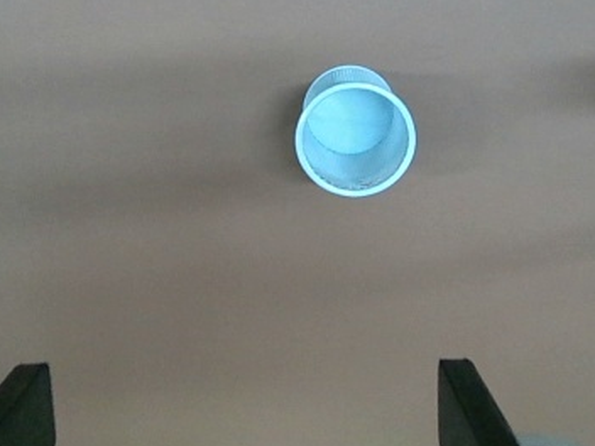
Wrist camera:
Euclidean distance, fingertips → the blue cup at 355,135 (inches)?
16.7 in

